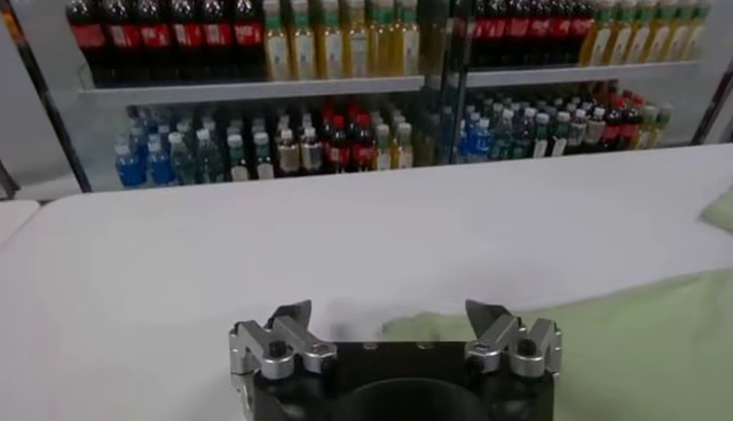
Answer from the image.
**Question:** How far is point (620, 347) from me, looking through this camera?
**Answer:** about 23.5 centimetres

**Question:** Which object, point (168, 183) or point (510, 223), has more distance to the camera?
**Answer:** point (168, 183)

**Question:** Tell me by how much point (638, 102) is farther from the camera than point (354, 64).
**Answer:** about 27.5 centimetres

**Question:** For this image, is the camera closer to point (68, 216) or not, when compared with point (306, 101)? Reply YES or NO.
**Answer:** YES

